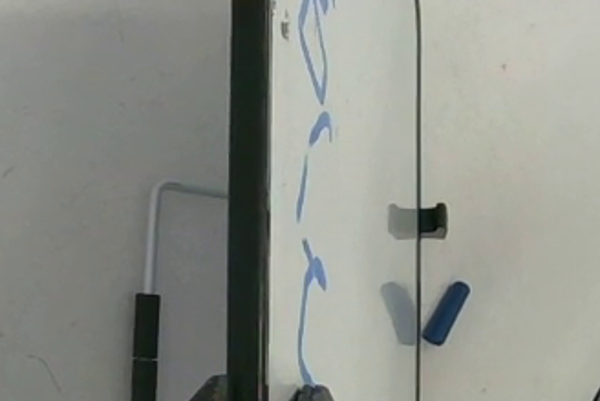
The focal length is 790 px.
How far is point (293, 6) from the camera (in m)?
0.133
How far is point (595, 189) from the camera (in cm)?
55.7
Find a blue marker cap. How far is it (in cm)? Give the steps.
Position in the image: (456, 292)
Endpoints: (430, 343), (461, 282)
Size in pixels = sqrt((461 - 430)**2 + (343 - 282)**2) = 68 px
Real size ~ 4.0 cm
Depth = focal length * real size / size in pixels = 790 * 4.0 / 68 = 46.5 cm
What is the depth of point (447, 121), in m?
0.453
